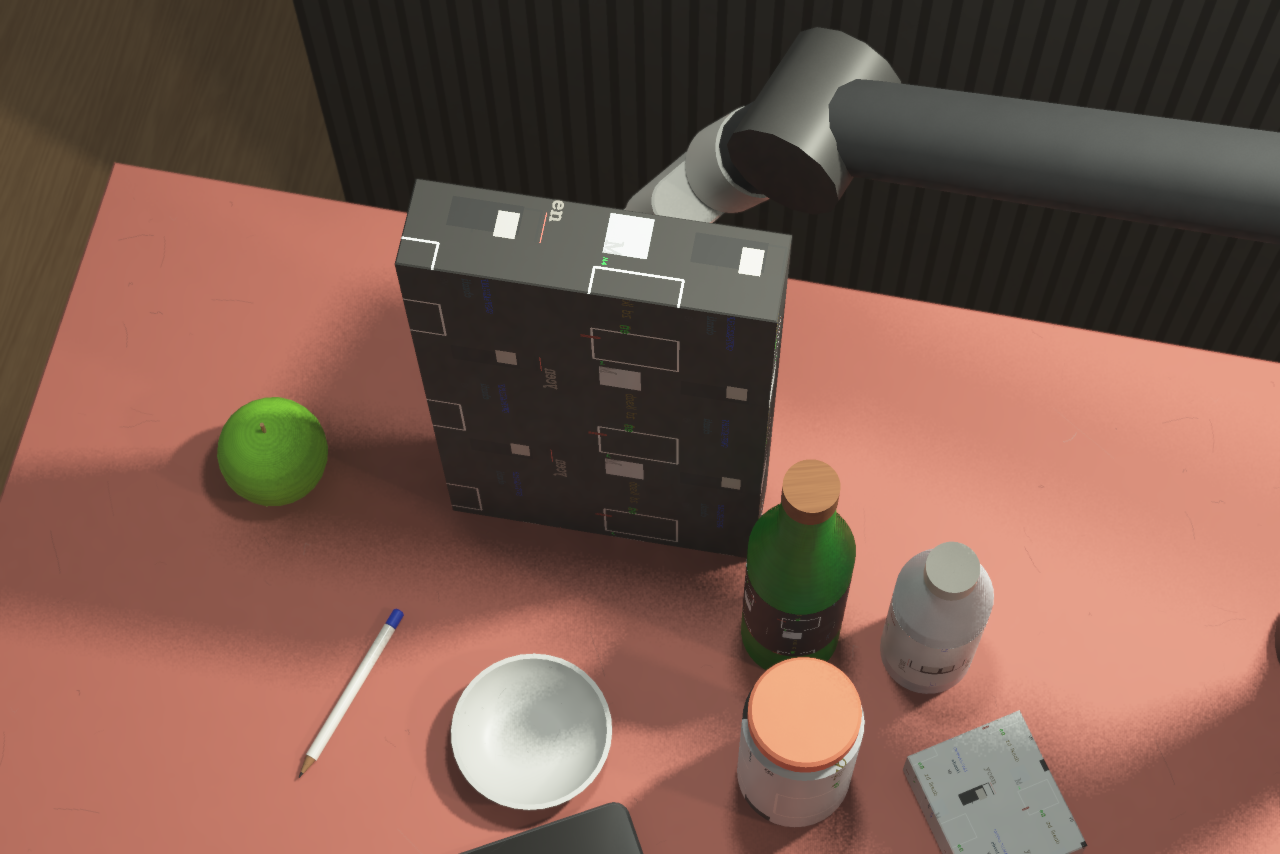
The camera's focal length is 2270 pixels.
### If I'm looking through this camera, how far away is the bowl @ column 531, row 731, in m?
1.36 m

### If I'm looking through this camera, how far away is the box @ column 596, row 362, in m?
1.18 m

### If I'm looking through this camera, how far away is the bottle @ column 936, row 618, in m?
1.27 m

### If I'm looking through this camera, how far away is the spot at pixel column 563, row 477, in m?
1.33 m

